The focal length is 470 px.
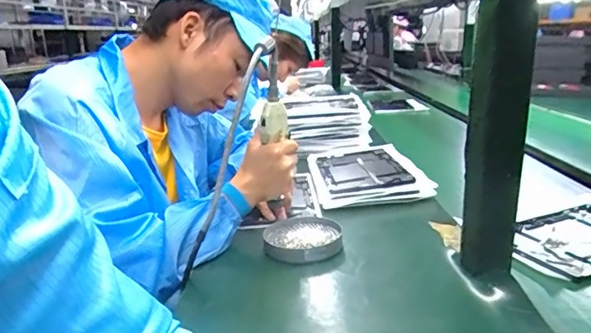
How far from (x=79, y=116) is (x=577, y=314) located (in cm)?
65.4

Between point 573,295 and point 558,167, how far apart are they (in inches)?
23.51

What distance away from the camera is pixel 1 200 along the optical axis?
0.250 metres

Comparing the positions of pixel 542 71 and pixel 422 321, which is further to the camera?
pixel 542 71

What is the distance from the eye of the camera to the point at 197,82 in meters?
0.759

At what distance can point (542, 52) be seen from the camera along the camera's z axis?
2.168 metres

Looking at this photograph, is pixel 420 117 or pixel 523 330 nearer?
pixel 523 330

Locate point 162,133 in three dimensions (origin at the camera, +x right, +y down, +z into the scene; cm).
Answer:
(-23.2, -5.7, 82.1)

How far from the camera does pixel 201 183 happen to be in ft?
2.961

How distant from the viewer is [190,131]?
0.882m

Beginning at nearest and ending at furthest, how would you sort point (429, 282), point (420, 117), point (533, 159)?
1. point (429, 282)
2. point (533, 159)
3. point (420, 117)

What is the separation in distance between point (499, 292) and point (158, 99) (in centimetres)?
60.7

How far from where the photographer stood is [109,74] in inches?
28.40

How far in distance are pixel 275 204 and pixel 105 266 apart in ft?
1.545

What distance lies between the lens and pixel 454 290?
1.765 feet

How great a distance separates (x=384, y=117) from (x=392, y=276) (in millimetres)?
1343

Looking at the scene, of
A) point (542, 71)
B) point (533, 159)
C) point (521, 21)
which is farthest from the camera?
point (542, 71)

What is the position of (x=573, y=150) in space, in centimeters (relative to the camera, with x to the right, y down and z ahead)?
(71.0, -4.2, 120.3)

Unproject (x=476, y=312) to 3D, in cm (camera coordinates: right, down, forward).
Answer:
(19.0, 15.3, 49.3)

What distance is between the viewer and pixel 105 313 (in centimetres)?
30.8

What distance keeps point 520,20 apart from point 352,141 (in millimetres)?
768

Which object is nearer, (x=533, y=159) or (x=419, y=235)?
(x=419, y=235)

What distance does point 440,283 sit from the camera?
0.558 meters
